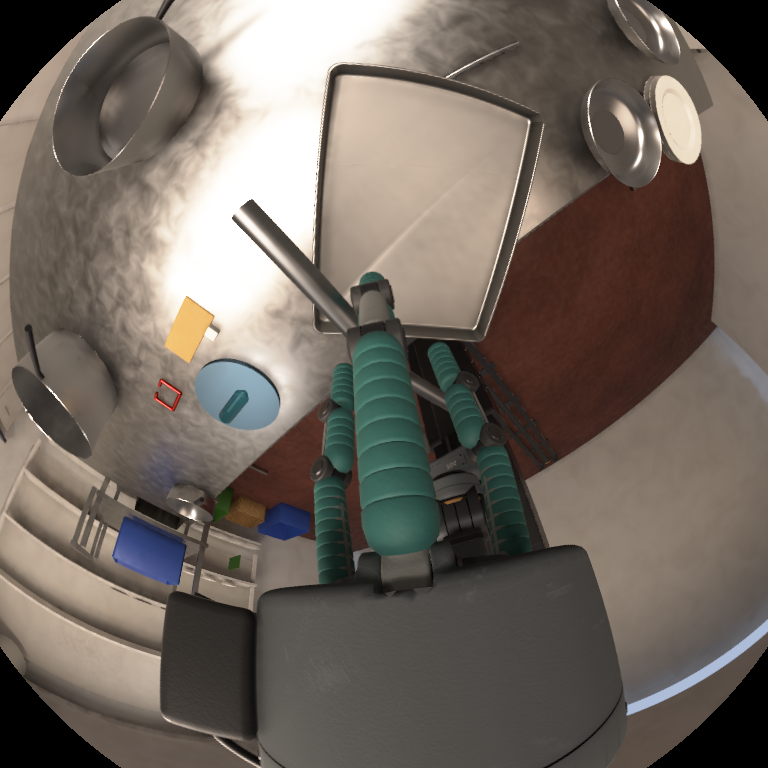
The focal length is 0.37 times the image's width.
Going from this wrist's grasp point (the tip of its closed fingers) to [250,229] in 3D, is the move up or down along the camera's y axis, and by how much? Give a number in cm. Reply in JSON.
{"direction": "up", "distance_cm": 5.6}

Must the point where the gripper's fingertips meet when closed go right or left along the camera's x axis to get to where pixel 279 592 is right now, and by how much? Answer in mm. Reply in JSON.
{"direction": "left", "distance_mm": 23}

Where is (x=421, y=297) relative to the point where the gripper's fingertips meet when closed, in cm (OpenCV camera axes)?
(7.7, -16.0, 39.7)

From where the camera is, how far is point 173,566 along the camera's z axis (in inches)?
45.75

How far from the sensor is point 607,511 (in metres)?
2.12

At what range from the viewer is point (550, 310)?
1570mm

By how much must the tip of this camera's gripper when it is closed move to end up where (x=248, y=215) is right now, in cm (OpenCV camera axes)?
(-7.0, -6.1, -6.3)

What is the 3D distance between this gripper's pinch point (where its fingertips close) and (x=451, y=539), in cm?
34.2

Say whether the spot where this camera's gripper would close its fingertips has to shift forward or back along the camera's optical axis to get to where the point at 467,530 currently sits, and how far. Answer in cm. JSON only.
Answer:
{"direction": "forward", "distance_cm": 21.1}

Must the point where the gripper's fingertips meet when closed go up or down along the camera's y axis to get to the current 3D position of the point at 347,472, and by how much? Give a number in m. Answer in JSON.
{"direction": "down", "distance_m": 0.069}

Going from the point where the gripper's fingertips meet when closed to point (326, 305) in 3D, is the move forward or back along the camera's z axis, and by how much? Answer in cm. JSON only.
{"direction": "back", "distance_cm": 2.4}

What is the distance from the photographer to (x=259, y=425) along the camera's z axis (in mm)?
778

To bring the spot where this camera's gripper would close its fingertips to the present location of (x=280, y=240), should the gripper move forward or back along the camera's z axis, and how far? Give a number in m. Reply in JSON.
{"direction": "back", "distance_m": 0.050}

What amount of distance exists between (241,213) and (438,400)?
18.0 centimetres

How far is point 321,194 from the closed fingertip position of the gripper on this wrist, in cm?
40.1

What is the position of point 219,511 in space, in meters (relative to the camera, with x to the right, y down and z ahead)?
(-1.984, 1.538, 2.739)

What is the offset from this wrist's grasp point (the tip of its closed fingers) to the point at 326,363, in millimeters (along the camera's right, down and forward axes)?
(-142, -27, 499)

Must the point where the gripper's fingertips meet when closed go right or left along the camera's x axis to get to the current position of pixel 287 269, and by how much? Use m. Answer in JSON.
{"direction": "left", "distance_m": 0.053}
